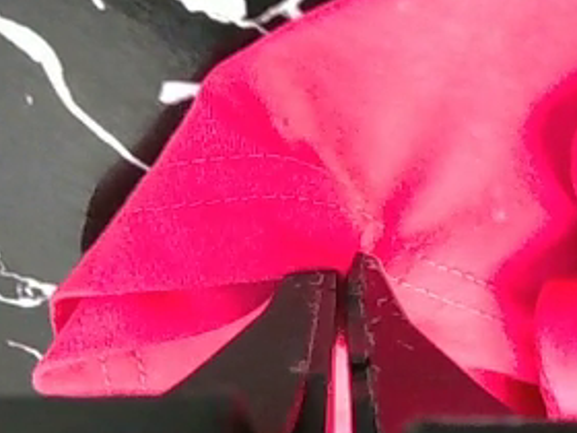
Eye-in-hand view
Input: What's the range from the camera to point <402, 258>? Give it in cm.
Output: Approximately 15.5 centimetres.
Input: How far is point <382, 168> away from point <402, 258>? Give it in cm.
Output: Approximately 2.1 centimetres.
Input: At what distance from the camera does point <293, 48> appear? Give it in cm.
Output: Approximately 13.1 centimetres.
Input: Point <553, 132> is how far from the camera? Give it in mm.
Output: Approximately 136 millimetres.
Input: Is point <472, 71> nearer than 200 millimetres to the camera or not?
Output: Yes.
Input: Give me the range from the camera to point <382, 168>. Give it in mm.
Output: Approximately 143 millimetres.
